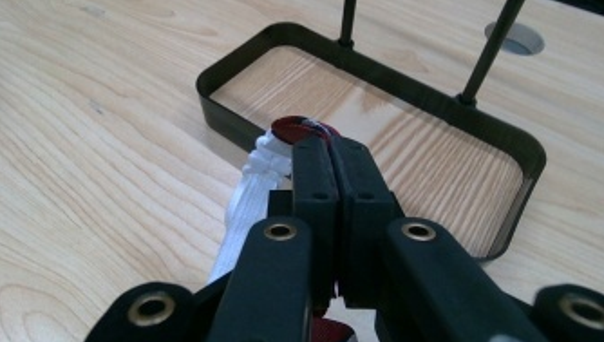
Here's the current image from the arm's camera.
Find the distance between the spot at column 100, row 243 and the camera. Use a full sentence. The distance from the camera to the spot at column 100, row 243 is 0.210 m.
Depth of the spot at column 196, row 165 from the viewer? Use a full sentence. Along the camera's viewing axis, the spot at column 196, row 165 is 0.242 m out.
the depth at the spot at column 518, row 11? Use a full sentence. Relative to the camera, the spot at column 518, row 11 sits at a depth of 0.185 m.
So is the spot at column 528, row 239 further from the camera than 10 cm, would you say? yes
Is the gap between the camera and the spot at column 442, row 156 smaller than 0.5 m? yes
